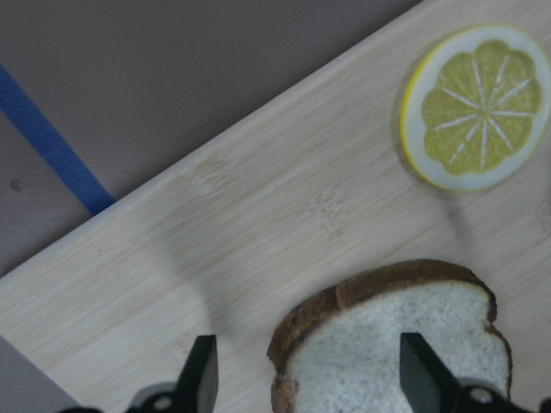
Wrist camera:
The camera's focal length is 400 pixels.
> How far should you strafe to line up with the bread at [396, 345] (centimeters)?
Right 3.6 centimeters
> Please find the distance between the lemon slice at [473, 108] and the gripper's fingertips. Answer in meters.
0.112 meters
